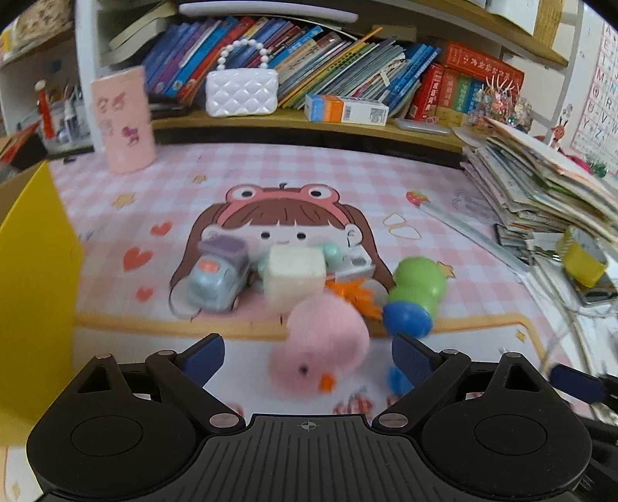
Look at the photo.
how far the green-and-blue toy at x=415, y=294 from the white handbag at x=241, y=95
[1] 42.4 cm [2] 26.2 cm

1

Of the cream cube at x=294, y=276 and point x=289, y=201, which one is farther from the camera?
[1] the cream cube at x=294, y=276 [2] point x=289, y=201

2

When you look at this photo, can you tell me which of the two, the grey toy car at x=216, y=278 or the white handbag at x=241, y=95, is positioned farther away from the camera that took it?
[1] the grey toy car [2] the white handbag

2

